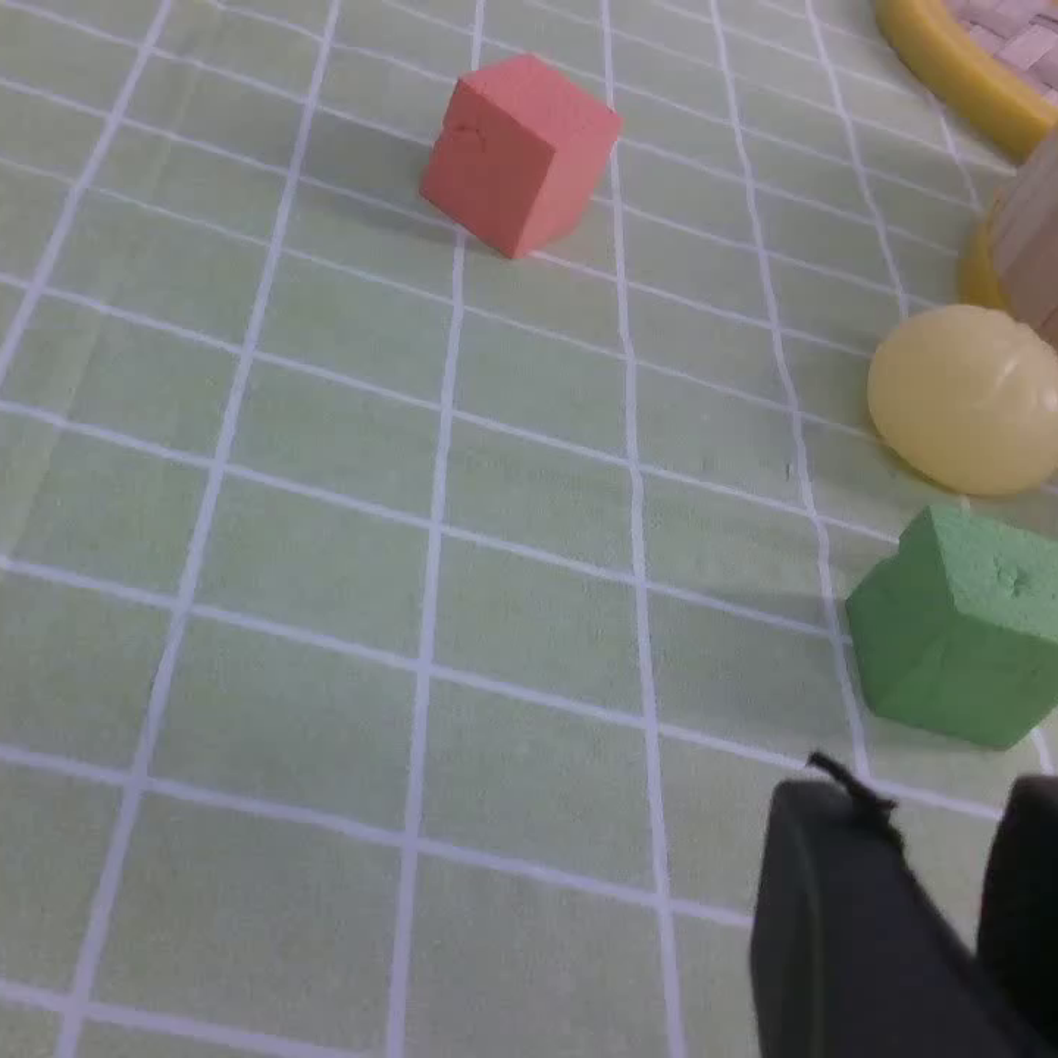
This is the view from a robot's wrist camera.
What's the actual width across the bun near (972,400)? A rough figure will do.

6 centimetres

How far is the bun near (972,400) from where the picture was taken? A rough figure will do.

34 centimetres

